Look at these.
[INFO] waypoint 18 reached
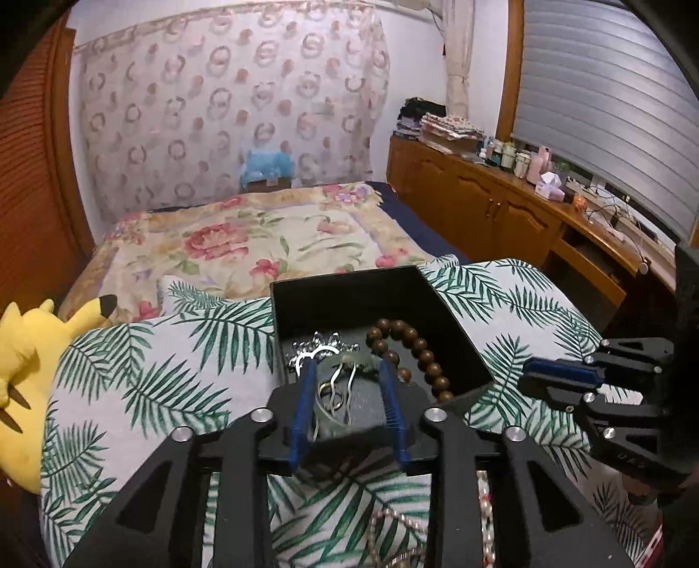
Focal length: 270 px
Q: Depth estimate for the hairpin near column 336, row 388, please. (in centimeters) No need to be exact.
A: Depth: 19 cm.
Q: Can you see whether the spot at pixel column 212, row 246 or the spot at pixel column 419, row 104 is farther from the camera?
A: The spot at pixel column 419, row 104 is the more distant one.
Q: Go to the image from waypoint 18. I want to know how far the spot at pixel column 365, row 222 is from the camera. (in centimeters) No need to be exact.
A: The camera is 107 cm from the spot at pixel column 365, row 222.
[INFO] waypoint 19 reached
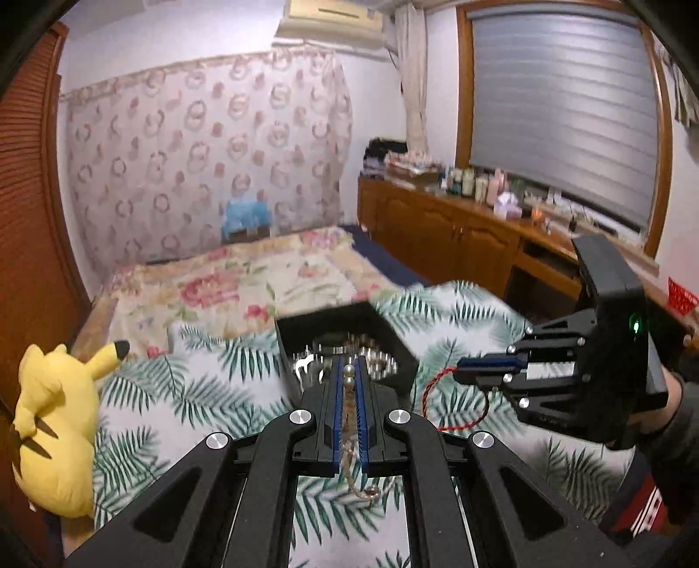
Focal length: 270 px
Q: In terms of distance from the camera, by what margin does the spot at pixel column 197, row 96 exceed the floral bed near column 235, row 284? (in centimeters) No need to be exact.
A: The gap is 21 cm.
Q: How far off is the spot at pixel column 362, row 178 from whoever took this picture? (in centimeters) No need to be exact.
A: 215 cm or so.
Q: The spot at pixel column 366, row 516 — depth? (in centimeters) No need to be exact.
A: That's 18 cm.
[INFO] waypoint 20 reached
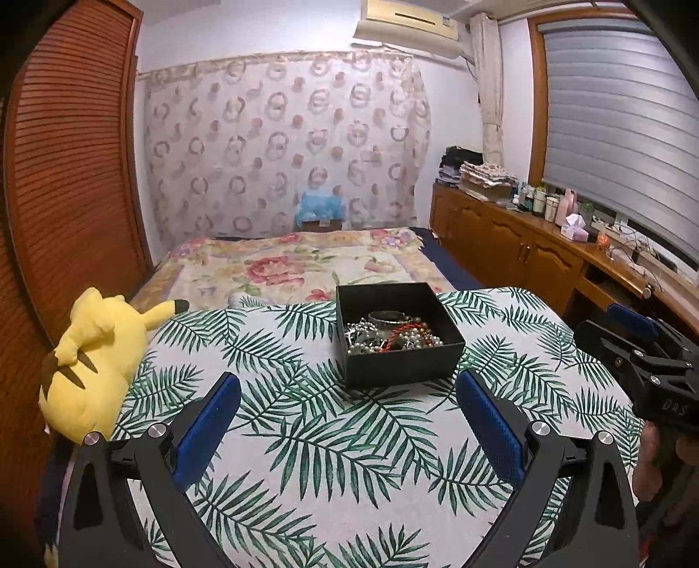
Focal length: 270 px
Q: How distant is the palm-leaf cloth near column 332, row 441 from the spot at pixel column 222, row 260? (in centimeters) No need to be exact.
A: It comes to 119 cm.
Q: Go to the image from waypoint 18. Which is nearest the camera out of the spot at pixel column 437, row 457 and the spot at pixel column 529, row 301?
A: I'd say the spot at pixel column 437, row 457.
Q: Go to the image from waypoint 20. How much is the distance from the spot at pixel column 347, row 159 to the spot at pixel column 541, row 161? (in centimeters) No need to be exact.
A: Looks like 150 cm.
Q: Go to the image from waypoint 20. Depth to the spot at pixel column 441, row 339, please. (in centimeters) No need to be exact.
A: 32 cm or so.
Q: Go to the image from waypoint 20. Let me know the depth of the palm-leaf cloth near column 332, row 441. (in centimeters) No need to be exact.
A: Estimated at 23 cm.
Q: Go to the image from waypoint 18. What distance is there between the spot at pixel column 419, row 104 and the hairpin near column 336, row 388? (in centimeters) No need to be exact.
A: Just about 212 cm.
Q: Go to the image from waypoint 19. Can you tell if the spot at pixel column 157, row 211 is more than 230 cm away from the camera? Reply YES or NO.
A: NO
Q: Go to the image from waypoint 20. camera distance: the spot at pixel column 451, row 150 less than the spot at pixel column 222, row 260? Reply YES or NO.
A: NO
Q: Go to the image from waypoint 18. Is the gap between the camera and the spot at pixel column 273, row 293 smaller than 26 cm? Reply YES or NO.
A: YES
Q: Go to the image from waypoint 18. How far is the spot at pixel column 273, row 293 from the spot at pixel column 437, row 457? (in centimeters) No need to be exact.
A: That's roughly 17 cm.
